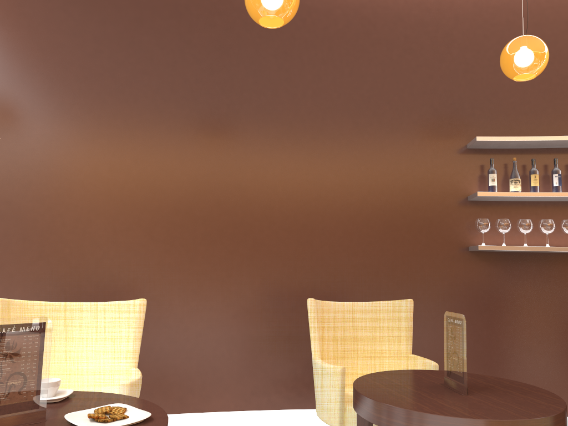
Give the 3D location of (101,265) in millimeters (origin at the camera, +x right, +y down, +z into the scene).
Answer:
(-1334, 388, 3600)

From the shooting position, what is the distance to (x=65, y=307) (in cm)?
261

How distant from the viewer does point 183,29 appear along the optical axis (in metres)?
3.95

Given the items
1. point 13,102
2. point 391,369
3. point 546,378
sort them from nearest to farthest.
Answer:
1. point 391,369
2. point 13,102
3. point 546,378

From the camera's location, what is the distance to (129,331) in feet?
8.33

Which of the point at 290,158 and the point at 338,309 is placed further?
the point at 290,158

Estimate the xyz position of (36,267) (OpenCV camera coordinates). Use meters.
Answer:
(-1.74, 0.38, 3.46)

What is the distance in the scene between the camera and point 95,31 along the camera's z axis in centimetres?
375

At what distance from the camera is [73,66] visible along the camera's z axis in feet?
12.0

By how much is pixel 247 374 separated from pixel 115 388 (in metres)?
1.45

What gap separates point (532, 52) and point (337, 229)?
1.87 metres

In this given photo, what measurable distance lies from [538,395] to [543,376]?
210cm

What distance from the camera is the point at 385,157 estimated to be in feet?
13.6

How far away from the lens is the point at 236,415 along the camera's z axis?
385 centimetres

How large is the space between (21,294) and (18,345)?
6.85 ft

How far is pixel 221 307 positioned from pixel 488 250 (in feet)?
7.02

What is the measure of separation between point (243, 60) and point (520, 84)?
7.71ft

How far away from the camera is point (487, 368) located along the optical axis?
13.0ft

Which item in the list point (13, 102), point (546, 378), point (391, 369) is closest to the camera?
point (391, 369)

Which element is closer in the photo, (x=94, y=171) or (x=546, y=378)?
(x=94, y=171)

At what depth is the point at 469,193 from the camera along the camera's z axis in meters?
4.12

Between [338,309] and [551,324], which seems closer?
[338,309]

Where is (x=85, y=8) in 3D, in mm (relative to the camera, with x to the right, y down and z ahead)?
(-1512, -1554, 3741)
